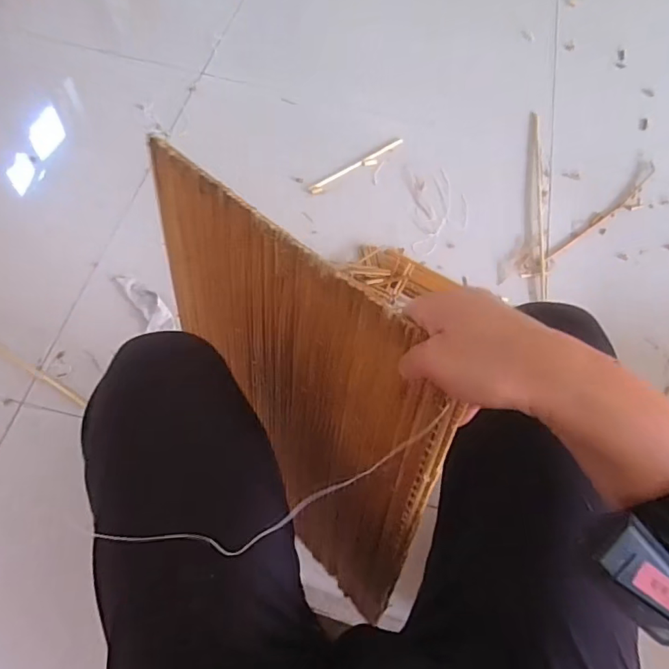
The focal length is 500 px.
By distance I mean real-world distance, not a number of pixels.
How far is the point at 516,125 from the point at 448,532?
1004 mm

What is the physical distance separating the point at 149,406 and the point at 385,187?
0.76 metres

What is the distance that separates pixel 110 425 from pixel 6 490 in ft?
1.55

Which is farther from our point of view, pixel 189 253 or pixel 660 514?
pixel 189 253

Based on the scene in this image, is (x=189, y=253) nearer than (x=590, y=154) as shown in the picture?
Yes

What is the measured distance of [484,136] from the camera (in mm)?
1126

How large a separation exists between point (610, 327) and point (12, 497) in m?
1.00

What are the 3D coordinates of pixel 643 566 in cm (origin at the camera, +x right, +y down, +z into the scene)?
(14.0, 10.5, 22.8)

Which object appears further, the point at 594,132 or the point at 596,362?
the point at 594,132

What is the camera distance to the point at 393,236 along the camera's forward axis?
0.97 metres

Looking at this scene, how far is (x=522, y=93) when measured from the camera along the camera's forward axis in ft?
3.91

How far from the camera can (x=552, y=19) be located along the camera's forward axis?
1294 mm

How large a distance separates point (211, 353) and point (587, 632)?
348mm

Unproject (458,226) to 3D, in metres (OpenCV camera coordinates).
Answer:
(0.245, -0.213, 0.996)

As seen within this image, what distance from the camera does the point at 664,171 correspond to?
109.1 cm

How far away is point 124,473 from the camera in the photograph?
38.8cm

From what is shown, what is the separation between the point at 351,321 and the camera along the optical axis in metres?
0.36

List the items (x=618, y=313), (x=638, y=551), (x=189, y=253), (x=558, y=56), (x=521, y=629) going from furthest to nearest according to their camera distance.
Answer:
(x=558, y=56)
(x=618, y=313)
(x=189, y=253)
(x=521, y=629)
(x=638, y=551)

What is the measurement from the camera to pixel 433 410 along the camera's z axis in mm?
334

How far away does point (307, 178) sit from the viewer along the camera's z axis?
1007mm

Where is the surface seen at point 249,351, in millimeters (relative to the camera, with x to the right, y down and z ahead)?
(-88, 17, 525)

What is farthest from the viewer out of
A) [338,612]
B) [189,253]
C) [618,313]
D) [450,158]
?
[450,158]

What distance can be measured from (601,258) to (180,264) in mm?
796
